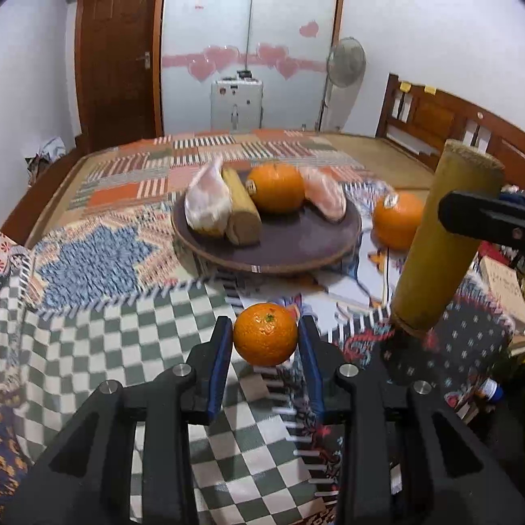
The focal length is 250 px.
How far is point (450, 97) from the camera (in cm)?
85.6
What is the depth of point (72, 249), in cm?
22.2
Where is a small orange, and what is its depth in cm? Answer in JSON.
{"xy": [265, 334], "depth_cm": 11.0}
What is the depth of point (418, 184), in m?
0.938
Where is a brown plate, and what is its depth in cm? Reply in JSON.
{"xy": [301, 241], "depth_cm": 23.6}
